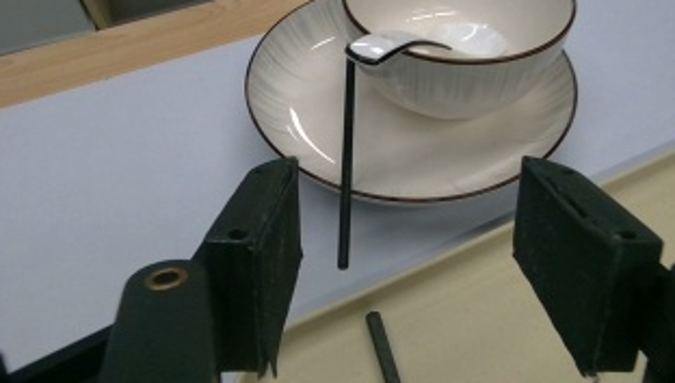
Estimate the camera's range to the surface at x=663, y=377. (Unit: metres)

The depth is 0.065 metres.

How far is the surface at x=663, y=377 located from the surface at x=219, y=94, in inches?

Around 11.0 inches, point to point.

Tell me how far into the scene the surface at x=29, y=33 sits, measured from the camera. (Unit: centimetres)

The surface at x=29, y=33 sits about 119.4 centimetres away.

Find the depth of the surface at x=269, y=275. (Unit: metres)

I'd estimate 0.078 metres.

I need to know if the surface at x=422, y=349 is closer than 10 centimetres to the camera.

No

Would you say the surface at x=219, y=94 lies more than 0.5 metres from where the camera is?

No

